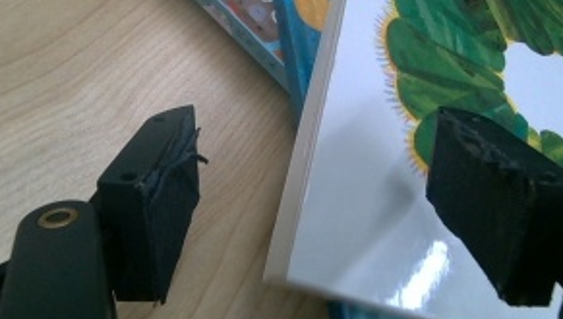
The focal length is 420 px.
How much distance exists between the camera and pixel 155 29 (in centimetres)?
14.8

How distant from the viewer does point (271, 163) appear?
0.489 ft

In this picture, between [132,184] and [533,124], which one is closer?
[132,184]

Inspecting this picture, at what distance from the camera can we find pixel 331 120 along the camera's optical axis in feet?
0.325

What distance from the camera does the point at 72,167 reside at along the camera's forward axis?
126 mm

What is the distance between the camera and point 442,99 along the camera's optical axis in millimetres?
117

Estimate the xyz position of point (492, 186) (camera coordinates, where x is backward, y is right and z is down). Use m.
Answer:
(-0.076, 0.038, 0.005)

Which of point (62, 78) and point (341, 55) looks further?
point (62, 78)

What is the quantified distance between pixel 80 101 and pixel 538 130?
0.144m

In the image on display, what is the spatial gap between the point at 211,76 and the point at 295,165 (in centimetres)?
6.6

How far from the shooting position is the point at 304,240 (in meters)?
0.104

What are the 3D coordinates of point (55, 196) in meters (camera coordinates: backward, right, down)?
(-0.122, -0.066, 0.011)

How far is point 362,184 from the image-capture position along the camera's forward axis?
3.84 inches

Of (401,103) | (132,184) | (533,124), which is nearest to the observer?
(132,184)

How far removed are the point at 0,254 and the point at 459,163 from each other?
11.8cm

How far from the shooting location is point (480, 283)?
3.98 inches

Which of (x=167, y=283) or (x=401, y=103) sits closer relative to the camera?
(x=167, y=283)

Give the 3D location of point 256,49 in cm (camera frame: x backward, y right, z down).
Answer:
(-14.1, -0.9, -3.8)

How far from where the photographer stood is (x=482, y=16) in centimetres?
14.5

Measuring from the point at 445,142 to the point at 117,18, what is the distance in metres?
0.117

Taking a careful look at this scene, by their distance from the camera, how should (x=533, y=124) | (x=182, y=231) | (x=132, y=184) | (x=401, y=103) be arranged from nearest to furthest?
(x=132, y=184) → (x=182, y=231) → (x=401, y=103) → (x=533, y=124)

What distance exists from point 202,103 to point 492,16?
0.108 m

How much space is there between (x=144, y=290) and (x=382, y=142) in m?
0.062
